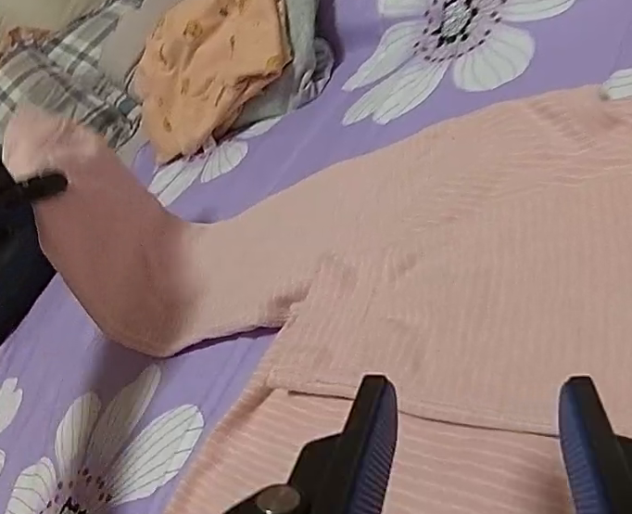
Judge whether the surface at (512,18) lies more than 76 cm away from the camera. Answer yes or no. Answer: No.
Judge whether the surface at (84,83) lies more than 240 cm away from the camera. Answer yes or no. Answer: No.
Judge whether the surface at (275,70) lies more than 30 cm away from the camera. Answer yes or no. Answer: Yes.
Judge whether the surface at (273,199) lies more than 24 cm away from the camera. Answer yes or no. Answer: Yes.
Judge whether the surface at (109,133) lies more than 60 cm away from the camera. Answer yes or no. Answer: Yes.
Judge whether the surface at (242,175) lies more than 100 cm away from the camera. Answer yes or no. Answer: No.
